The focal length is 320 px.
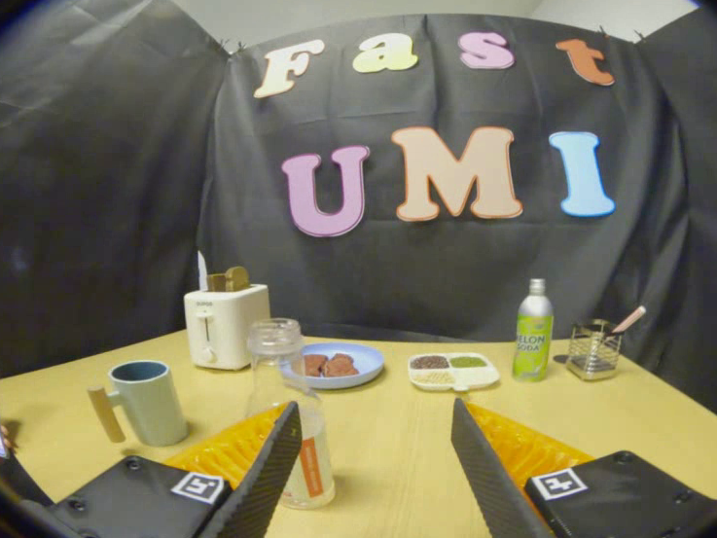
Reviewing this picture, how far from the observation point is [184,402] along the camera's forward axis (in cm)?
42.1

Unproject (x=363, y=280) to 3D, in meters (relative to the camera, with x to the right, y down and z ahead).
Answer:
(0.014, 0.041, 0.974)

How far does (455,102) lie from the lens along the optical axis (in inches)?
33.75

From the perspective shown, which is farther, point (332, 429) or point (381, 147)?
point (381, 147)

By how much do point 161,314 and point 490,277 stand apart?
1099mm

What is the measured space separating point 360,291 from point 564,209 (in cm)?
66.8

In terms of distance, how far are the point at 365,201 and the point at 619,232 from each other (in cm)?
75.8

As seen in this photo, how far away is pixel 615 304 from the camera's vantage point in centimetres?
65.7

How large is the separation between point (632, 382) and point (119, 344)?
4.303 feet

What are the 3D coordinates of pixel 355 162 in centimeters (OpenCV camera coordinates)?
(-1.4, -39.2, 97.8)

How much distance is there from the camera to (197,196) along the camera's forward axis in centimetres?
118.5

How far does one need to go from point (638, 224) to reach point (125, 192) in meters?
1.58

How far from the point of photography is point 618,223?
0.65 meters

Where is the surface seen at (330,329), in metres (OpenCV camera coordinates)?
(-0.094, 0.224, 1.021)

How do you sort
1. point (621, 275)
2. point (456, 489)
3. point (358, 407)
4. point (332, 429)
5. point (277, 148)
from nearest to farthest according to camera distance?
1. point (456, 489)
2. point (332, 429)
3. point (358, 407)
4. point (621, 275)
5. point (277, 148)

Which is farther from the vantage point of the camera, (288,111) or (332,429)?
(288,111)

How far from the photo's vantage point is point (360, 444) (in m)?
0.33

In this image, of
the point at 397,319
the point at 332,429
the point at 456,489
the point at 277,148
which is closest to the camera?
the point at 456,489

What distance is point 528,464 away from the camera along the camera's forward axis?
74mm

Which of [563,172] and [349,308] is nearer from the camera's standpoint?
[563,172]

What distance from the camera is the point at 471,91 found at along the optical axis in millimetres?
838

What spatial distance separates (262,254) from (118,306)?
56.1 centimetres

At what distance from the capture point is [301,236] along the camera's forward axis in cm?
106.1
